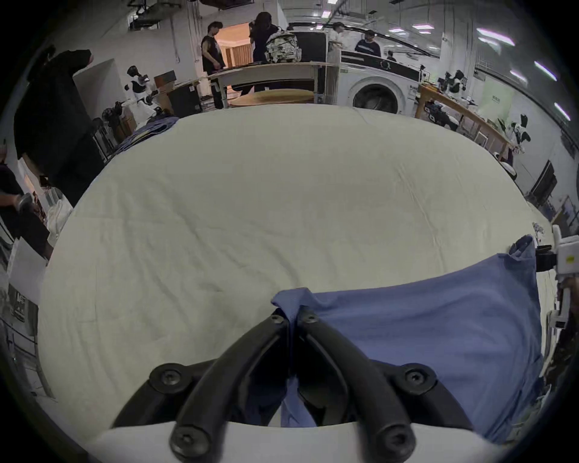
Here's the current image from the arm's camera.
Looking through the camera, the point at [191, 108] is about 242.7 centimetres away.
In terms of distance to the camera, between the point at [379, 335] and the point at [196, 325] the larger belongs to the point at [196, 325].
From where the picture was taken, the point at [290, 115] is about 46.0 centimetres away.
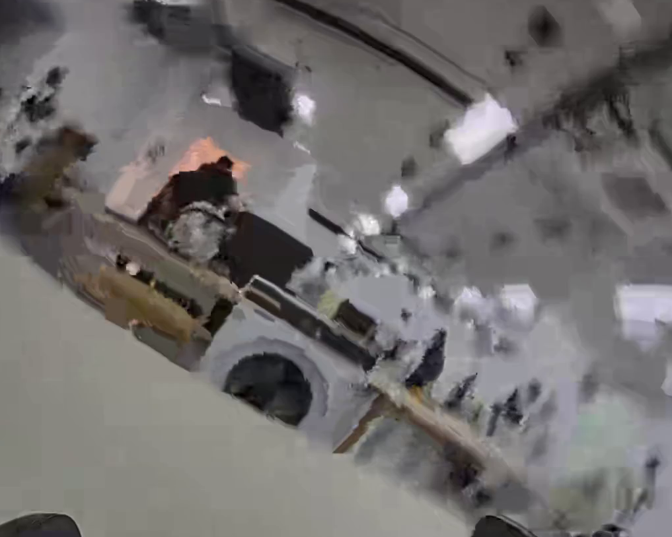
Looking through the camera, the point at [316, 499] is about 56.4 centimetres away.
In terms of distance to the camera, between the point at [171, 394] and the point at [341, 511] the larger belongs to the point at [171, 394].
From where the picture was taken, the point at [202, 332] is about 162.4 centimetres away.
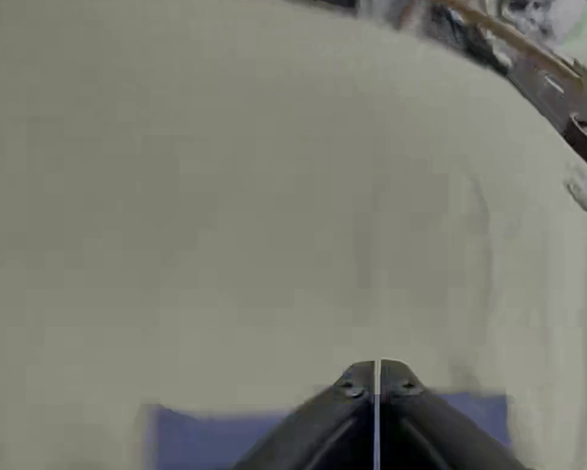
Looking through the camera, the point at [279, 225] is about 29.2 centimetres away.
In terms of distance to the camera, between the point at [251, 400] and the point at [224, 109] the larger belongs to the point at [224, 109].
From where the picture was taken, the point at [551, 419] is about 21.9 centimetres away.
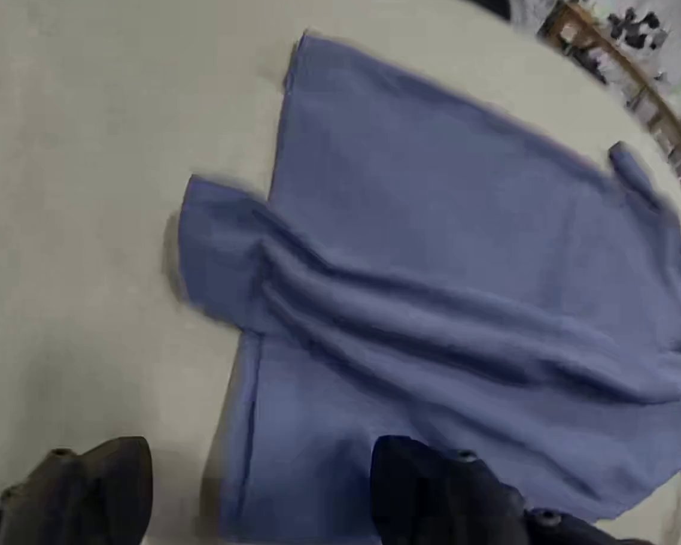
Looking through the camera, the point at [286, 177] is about 16.5 centimetres away.
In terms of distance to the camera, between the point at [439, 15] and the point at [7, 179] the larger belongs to the point at [439, 15].
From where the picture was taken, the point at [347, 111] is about 20.3 centimetres away.
